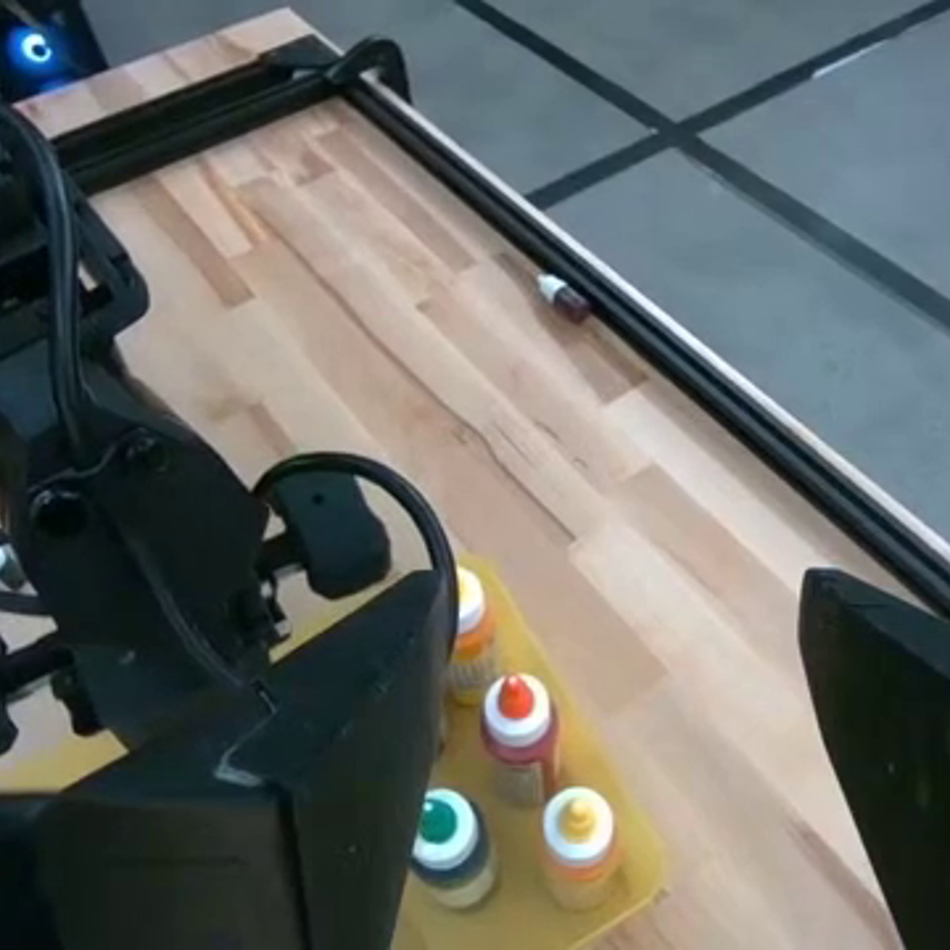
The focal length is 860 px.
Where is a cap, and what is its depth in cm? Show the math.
Pixel: (449, 832)
Endpoints: (439, 868), (458, 792)
Span in the image = sqrt((458 - 439)^2 + (868 - 792)^2) = 78 px
Actual span ≈ 2.8 cm
Distance from the camera = focal length * actual span / span in the image = 860 * 2.8 / 78 = 30.9 cm
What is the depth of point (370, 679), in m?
0.075
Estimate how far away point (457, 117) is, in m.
2.281
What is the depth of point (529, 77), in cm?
239.3
